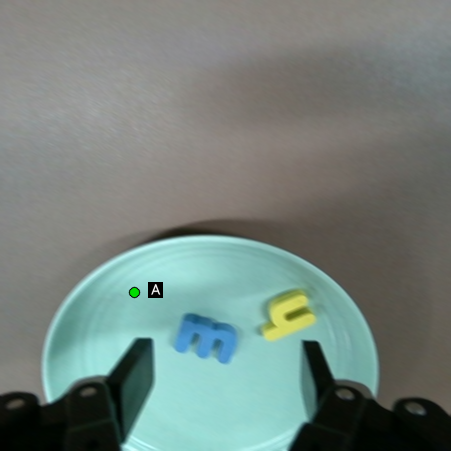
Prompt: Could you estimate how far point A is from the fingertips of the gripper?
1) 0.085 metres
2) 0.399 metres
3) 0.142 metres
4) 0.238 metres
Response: 1

